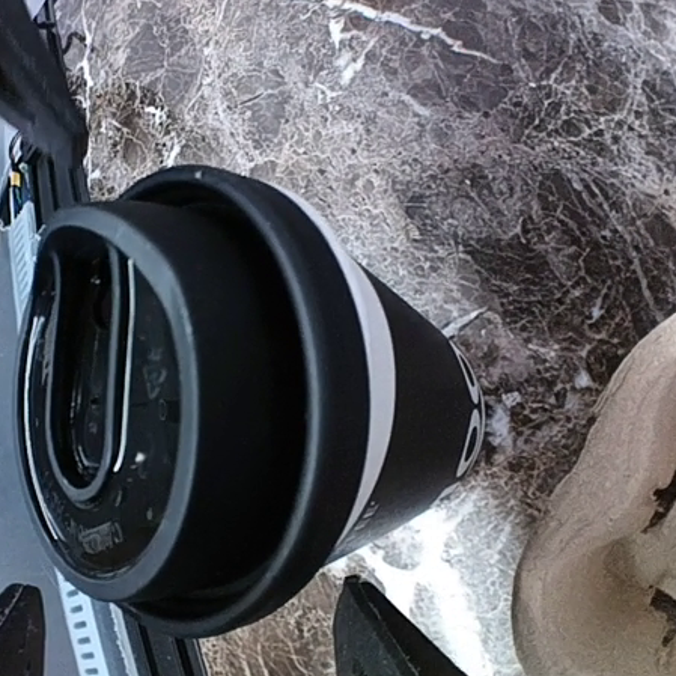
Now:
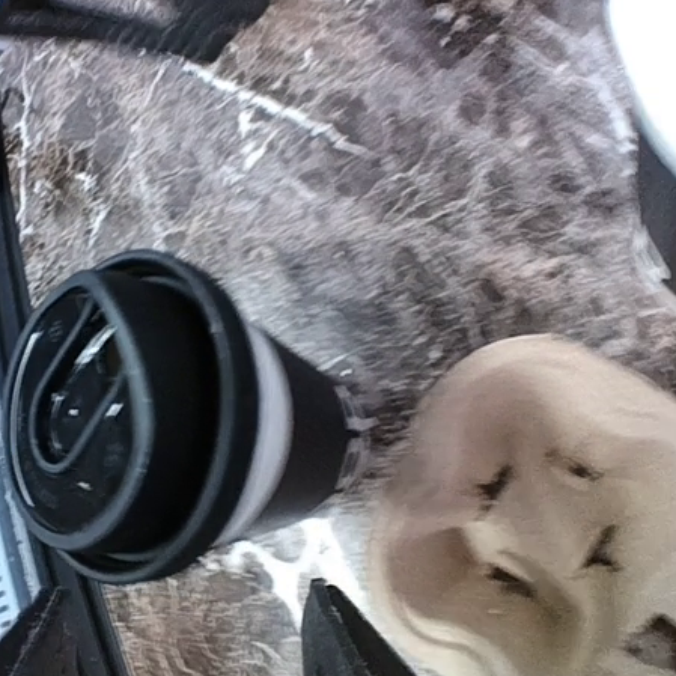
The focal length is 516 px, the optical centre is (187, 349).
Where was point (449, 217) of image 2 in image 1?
[603, 135]
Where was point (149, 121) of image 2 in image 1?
[224, 41]
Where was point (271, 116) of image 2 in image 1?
[369, 21]
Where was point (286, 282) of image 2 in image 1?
[403, 217]
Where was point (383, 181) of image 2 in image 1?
[516, 91]
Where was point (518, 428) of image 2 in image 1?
out of view
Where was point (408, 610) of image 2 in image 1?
[563, 661]
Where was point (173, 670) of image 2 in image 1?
out of view
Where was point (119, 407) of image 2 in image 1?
moved
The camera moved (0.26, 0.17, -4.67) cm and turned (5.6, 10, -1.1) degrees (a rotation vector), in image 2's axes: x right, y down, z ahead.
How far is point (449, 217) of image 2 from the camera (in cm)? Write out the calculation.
In image 1: (603, 135)
Lens distortion: too large to triangulate
Depth by eye ≈ 19.4 cm
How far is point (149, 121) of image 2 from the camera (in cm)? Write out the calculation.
In image 1: (224, 41)
Lens distortion: too large to triangulate
Depth by eye ≈ 33.5 cm
